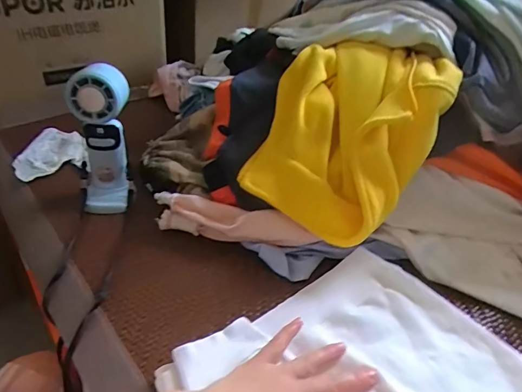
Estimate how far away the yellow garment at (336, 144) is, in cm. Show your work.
Edges: (407, 51), (319, 238)
True size ≈ 25.3 cm
Size in pixels = √((407 - 319)² + (238 - 51)²) = 207 px
Focal length ≈ 400 px
Distance from the camera = focal length · true size / size in pixels = 400 · 25.3 / 207 = 48.9 cm
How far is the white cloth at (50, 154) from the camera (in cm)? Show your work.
Edges: (12, 162), (86, 147)
True size ≈ 11.0 cm
Size in pixels = √((86 - 12)² + (162 - 147)²) = 76 px
Distance from the camera = focal length · true size / size in pixels = 400 · 11.0 / 76 = 57.9 cm
